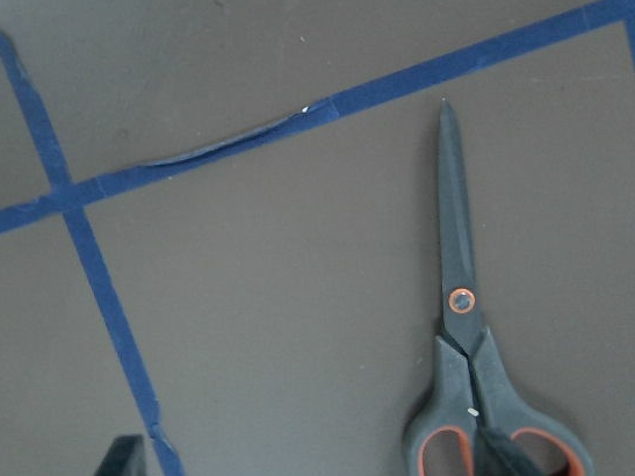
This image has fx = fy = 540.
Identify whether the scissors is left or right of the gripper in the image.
Right.
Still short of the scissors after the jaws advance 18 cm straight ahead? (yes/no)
No.
